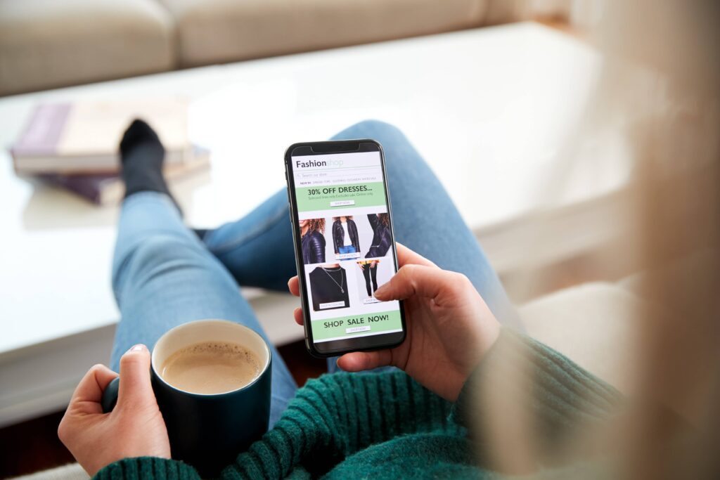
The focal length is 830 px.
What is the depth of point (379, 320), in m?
0.589
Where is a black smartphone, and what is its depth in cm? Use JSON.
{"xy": [343, 245], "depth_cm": 59.1}
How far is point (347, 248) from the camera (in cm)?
59.1
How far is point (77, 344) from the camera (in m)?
0.769
